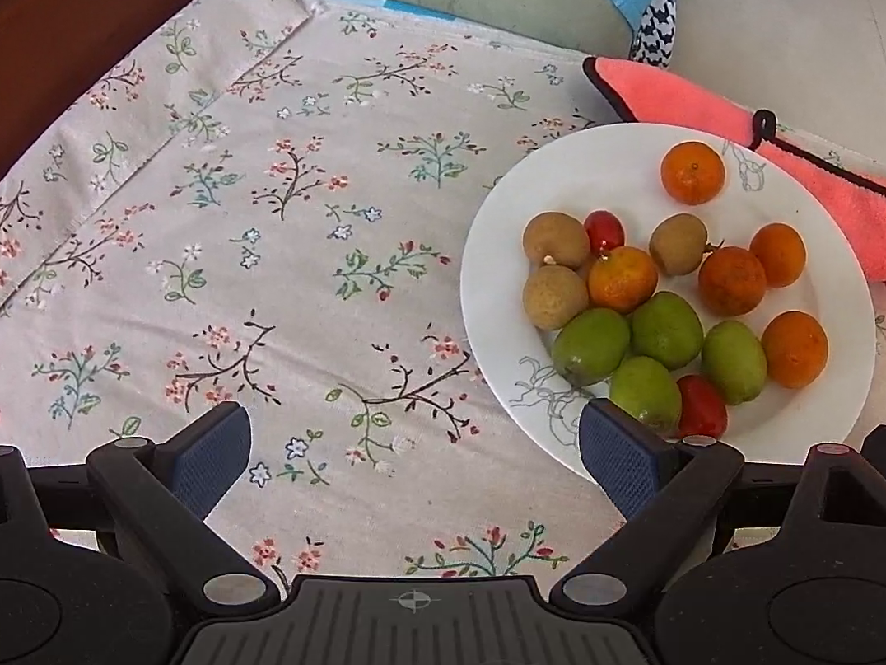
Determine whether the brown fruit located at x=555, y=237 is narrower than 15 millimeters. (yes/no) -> No
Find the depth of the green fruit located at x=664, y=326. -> 232 millimeters
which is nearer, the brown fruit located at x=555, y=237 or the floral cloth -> The brown fruit
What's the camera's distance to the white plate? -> 305 millimeters
